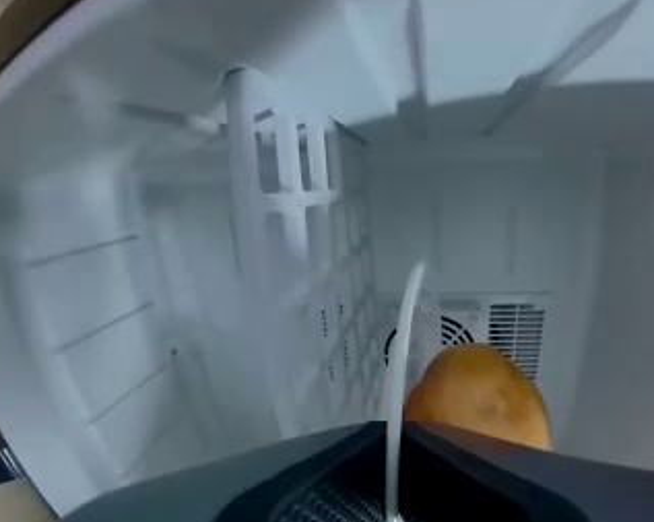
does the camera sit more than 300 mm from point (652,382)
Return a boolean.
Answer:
false
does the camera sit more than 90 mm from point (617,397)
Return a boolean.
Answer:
true
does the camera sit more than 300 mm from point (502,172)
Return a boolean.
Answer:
false
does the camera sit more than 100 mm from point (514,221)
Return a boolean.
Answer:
true
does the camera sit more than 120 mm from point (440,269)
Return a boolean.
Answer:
true
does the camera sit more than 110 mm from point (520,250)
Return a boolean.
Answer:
true
